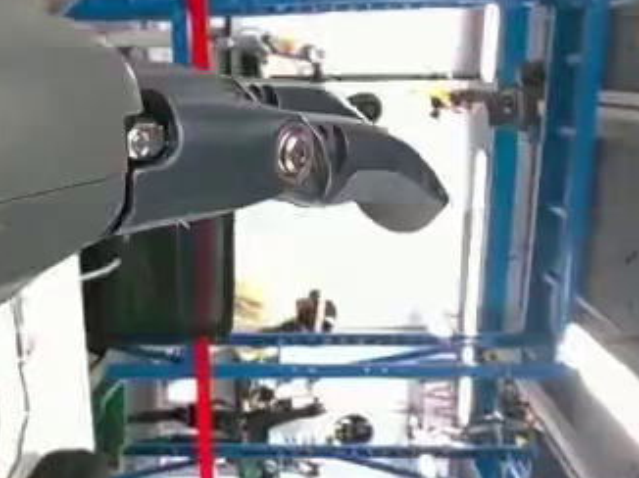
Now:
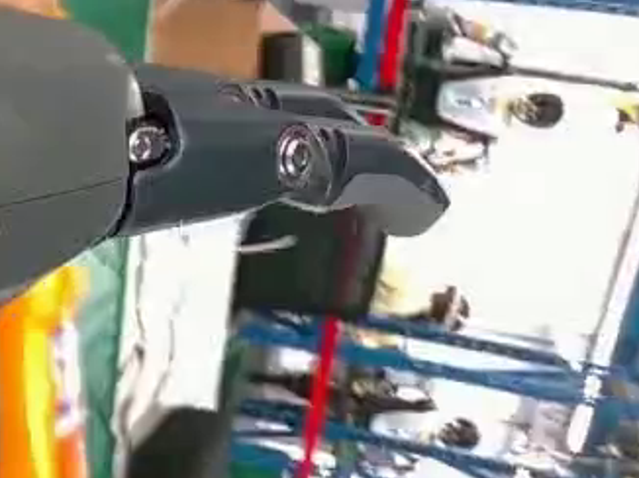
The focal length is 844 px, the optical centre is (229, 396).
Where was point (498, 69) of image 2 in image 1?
[313, 78]
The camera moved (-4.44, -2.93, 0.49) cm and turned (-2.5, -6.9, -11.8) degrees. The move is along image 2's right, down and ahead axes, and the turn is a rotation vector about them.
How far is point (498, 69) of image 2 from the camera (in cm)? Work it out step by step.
In image 1: (313, 78)
Lens distortion: small
Corrected for the turn = (313, 78) rotated by (2.5, 6.9, 11.8) degrees = (490, 63)
Parallax in x = 490 - 498 = -8 px, too small to triangulate
Depth by eye: about 419.3 cm
